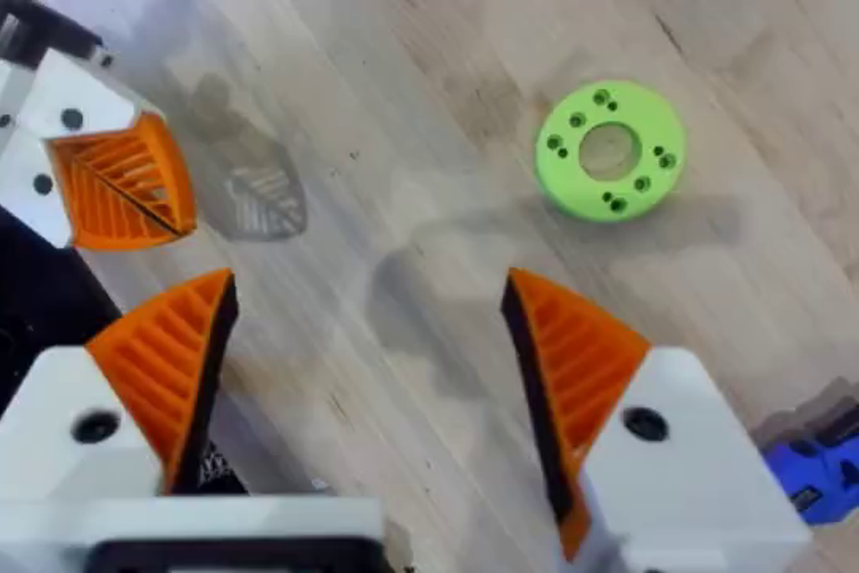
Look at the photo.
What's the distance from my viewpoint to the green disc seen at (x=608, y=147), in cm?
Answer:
39.2 cm.
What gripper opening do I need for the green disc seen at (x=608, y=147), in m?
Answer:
0.090 m.
